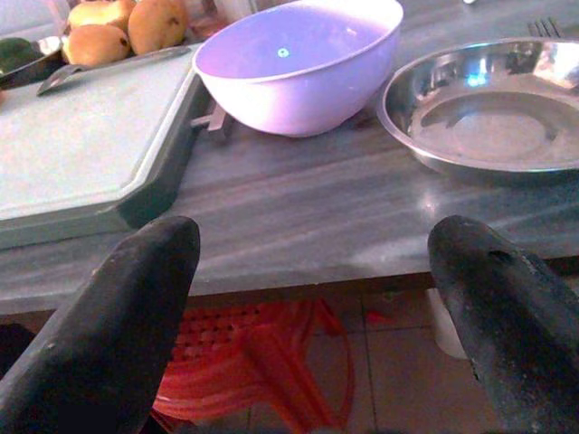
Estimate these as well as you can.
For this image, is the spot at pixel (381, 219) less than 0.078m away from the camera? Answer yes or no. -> no
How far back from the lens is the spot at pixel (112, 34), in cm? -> 42.6
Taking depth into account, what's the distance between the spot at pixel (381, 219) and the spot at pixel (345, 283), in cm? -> 3.9
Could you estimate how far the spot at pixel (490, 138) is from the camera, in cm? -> 21.6
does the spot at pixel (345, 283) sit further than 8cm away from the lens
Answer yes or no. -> yes
